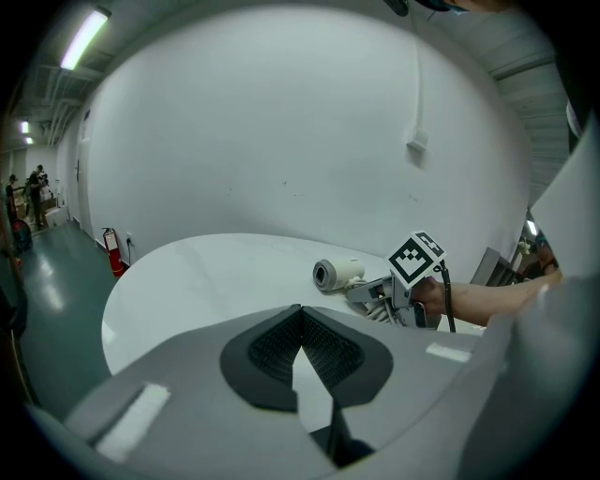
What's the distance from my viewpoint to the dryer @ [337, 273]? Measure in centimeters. The camera sees the dryer @ [337, 273] at a depth of 30.1 cm.
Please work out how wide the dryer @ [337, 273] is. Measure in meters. Measured across, the dryer @ [337, 273] comes to 0.076 m.
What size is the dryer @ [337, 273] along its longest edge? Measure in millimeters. The longest measurement of the dryer @ [337, 273] is around 130 mm.
